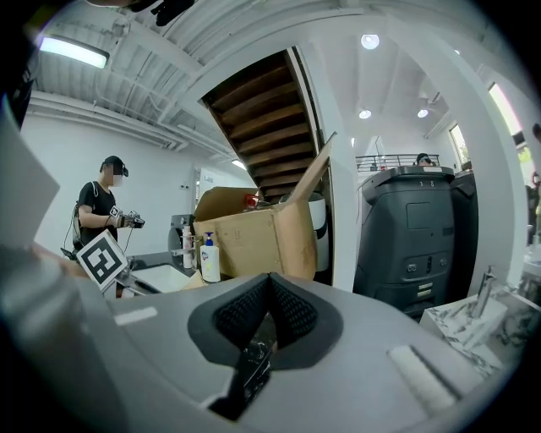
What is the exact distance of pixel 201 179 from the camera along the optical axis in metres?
2.675

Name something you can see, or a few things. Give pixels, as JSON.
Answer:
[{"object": "person", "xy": [100, 216]}]

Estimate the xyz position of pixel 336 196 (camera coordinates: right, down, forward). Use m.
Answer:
(0.288, -0.073, 0.533)

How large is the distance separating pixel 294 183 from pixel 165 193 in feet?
8.155

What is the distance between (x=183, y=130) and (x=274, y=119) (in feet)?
5.097

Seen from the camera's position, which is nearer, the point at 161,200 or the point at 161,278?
the point at 161,278

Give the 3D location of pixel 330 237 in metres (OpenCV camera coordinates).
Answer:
(0.632, 0.262, 1.294)

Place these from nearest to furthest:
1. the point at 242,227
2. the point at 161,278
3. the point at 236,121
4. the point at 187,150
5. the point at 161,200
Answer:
the point at 242,227 → the point at 161,278 → the point at 236,121 → the point at 161,200 → the point at 187,150

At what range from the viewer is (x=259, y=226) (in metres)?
0.404

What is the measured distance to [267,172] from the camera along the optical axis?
2.239 meters

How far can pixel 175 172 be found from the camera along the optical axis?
220.4 centimetres

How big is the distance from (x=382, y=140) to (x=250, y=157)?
5887 mm

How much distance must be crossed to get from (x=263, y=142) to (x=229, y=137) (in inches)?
21.55

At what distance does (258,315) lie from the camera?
0.089 metres

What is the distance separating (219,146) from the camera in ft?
7.842

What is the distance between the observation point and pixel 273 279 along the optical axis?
98mm

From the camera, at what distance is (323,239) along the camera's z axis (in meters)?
1.227

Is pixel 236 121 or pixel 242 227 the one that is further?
pixel 236 121
